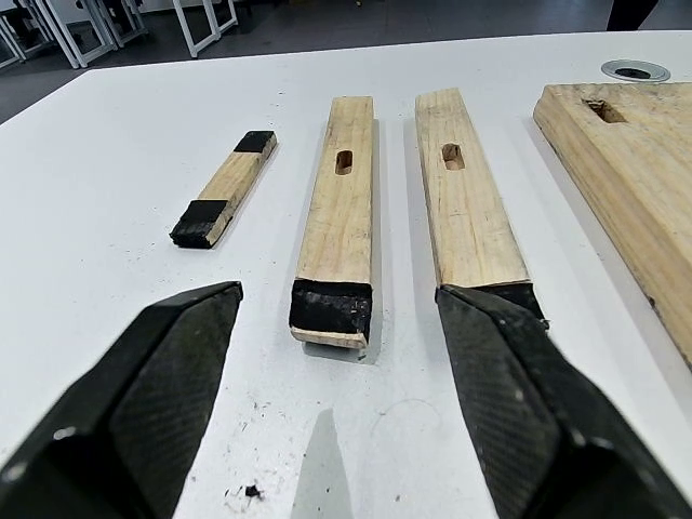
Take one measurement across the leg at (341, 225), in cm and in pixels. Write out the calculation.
True span ≈ 3.6 cm
Opposite edges: (306, 223), (372, 228)
Apparent span = √((372 - 306)² + (228 - 223)²) = 66 px
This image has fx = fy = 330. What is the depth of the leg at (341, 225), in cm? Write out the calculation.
Depth = focal length · true span / apparent span = 330 · 3.6 / 66 = 18.0 cm
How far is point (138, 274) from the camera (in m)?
0.19
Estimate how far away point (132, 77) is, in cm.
44.0
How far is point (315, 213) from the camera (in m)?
0.18
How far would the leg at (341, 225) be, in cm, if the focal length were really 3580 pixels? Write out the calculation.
Depth = focal length · true span / apparent span = 3580 · 3.6 / 66 = 195.3 cm
